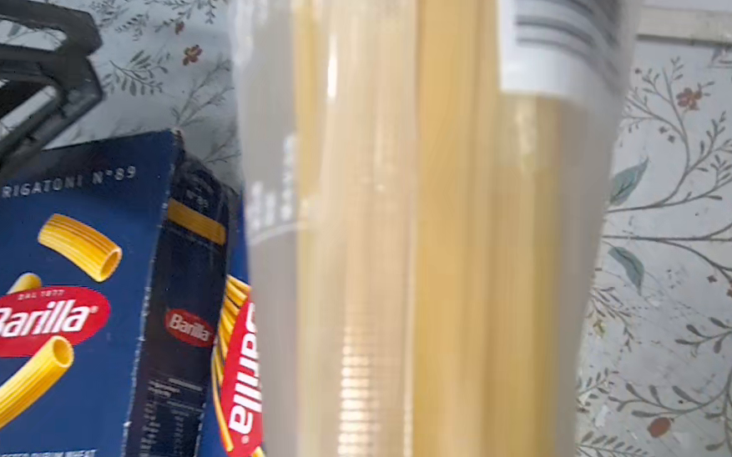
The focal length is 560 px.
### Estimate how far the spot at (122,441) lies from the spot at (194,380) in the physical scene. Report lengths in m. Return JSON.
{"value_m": 0.054}

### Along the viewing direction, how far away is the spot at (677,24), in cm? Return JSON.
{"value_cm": 25.8}

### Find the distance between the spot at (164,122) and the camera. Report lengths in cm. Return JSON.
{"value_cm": 43.6}

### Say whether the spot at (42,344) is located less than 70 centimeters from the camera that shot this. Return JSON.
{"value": true}

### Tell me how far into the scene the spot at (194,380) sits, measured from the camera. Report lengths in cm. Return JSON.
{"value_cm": 30.1}

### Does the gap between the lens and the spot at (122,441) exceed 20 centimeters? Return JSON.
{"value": true}

